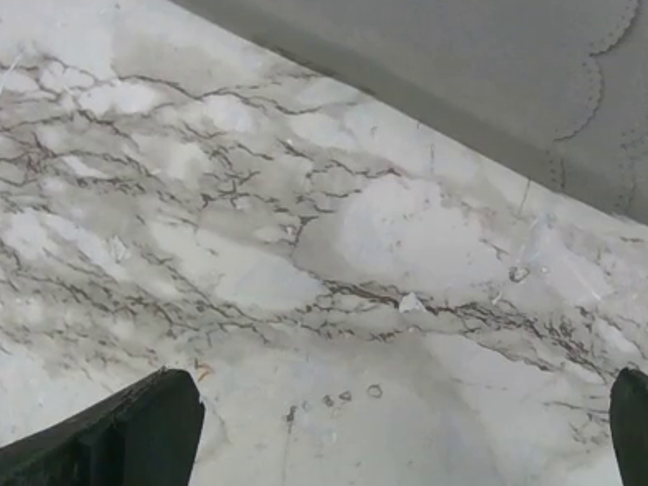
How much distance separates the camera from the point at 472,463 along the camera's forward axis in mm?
268

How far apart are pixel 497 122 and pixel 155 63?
143 millimetres

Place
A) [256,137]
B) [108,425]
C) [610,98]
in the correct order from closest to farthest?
1. [108,425]
2. [610,98]
3. [256,137]

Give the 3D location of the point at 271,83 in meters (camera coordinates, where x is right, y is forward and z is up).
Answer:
(-0.020, 0.298, 0.064)

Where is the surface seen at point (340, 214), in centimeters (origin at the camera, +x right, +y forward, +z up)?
(0.7, 28.7, 1.1)

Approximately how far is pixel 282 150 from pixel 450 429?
129 millimetres

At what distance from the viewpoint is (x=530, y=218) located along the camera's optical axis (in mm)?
269

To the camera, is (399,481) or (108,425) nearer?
(108,425)

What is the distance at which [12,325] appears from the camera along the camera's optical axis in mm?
319

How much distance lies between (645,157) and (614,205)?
0.067ft

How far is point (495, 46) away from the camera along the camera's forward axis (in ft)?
0.859

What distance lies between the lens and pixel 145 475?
125 millimetres

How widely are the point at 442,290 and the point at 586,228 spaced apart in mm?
60

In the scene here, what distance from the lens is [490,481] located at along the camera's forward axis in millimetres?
266

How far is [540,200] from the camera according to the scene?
0.269 meters

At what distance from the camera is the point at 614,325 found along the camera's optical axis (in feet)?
0.849

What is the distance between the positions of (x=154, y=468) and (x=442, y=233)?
17.2 cm

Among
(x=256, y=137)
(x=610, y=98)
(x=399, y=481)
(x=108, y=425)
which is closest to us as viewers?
(x=108, y=425)

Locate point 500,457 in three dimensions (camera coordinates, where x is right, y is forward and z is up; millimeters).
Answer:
(68, 266, -83)

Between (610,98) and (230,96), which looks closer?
(610,98)

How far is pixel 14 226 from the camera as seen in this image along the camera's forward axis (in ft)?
1.054

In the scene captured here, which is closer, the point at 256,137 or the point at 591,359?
the point at 591,359

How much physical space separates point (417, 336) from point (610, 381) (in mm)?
76
